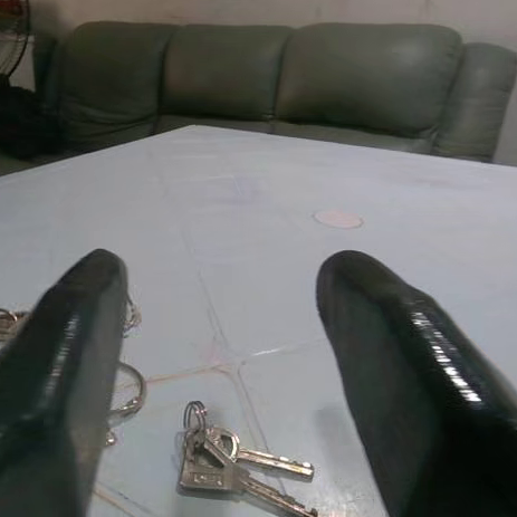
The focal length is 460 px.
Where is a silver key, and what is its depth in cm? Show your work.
Position in the image: (223, 438)
Opposite edges: (209, 437), (311, 478)
Span in the image = √((311 - 209)² + (478 - 437)²) = 110 px
Physical span ≈ 4.7 cm
Depth = focal length × physical span / span in the image = 460 × 4.7 / 110 = 19.7 cm
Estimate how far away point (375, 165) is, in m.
0.766
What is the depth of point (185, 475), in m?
0.190
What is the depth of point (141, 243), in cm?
39.6
